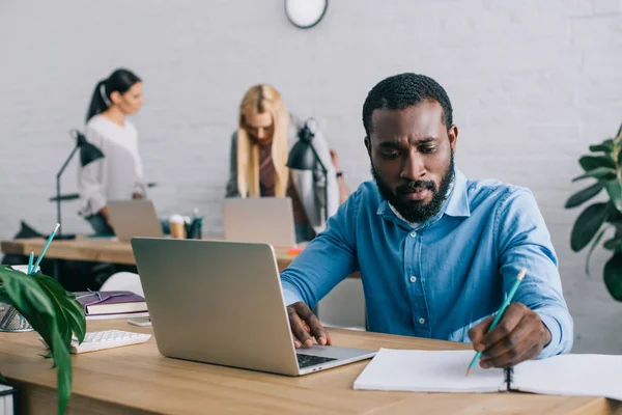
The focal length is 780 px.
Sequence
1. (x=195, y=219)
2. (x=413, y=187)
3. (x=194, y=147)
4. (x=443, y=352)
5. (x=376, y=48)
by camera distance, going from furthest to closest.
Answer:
(x=194, y=147) → (x=376, y=48) → (x=195, y=219) → (x=413, y=187) → (x=443, y=352)

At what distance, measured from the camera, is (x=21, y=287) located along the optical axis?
3.53 feet

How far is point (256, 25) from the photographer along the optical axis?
489 centimetres

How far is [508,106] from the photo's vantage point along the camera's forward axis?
3.88m

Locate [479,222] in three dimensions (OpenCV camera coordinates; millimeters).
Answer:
(344, 31, 1590)

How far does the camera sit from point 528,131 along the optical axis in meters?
3.81

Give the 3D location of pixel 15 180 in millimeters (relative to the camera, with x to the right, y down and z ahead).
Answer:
(-2349, -218, 6188)

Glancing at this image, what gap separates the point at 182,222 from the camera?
3654 mm

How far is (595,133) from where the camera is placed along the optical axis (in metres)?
3.61

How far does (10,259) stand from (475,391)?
13.0 feet

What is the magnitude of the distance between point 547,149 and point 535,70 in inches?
15.5

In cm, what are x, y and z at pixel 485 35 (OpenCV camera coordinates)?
(88, -87, 395)

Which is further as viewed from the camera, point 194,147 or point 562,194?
point 194,147

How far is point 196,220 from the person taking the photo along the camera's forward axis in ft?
11.8

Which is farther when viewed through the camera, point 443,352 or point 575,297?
point 575,297

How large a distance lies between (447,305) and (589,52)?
95.6 inches

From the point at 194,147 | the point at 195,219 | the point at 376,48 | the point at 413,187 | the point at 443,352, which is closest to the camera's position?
the point at 443,352

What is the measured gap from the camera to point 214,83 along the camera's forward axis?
507 centimetres

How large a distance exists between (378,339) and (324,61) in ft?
10.9

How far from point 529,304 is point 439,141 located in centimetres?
37

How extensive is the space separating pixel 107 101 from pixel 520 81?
103 inches

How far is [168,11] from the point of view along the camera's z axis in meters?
5.26

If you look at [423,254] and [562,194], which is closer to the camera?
[423,254]
